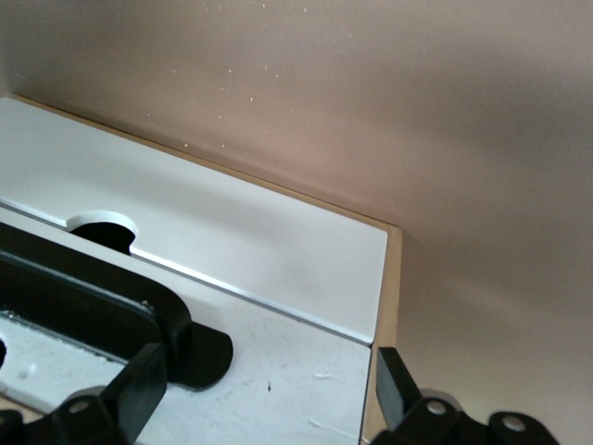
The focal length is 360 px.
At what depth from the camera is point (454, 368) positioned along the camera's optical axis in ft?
1.108

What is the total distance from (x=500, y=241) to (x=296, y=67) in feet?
0.602

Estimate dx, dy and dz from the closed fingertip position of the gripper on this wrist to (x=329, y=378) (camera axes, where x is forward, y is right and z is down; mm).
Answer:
(6, 25, 14)

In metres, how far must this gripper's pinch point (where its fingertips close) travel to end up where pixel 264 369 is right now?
0.010

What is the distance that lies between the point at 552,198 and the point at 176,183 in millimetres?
248

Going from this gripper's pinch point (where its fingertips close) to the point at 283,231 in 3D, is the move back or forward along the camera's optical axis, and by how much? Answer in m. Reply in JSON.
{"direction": "forward", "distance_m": 0.071}

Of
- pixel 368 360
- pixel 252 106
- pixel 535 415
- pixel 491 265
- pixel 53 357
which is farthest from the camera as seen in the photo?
pixel 535 415

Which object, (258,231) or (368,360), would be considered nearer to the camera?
(368,360)

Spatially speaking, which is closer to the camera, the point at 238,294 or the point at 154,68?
the point at 238,294

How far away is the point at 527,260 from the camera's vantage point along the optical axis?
10.01 inches

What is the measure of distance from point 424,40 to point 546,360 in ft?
0.918

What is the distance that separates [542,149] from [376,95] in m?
0.104

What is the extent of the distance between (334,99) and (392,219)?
96 millimetres

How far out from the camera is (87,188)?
22.8cm

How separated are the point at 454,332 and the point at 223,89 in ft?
0.895

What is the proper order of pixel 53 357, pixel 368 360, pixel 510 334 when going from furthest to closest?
1. pixel 510 334
2. pixel 368 360
3. pixel 53 357

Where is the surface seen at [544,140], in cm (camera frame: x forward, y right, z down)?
(20.8, 14.4, -4.9)

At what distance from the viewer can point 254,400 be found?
0.511ft

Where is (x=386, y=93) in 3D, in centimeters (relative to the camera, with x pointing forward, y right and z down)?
(21.7, 5.3, -7.9)

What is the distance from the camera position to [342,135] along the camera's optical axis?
0.239 meters

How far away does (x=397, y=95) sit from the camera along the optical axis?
216 mm

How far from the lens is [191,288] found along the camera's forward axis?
19.0 centimetres

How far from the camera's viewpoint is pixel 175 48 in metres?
0.236

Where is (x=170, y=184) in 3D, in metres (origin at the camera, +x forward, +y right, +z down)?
(0.246, -0.088, -0.027)

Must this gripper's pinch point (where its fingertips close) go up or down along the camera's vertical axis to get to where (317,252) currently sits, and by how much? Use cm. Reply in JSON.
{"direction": "up", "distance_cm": 4.2}

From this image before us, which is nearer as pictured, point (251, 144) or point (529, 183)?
point (529, 183)

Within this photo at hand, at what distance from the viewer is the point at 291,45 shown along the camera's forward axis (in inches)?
8.48
